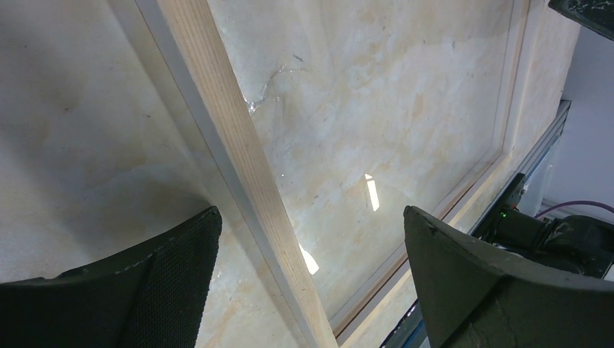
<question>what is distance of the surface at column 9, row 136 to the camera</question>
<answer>92 millimeters from the camera.</answer>
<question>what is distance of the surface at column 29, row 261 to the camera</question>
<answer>107 millimeters from the camera.</answer>
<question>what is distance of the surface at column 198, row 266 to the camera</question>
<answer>117 millimeters from the camera.</answer>
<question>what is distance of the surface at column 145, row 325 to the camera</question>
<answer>80 millimeters from the camera.</answer>
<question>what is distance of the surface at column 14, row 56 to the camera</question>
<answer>87 millimeters from the camera.</answer>
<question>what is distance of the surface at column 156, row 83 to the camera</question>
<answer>114 millimeters from the camera.</answer>
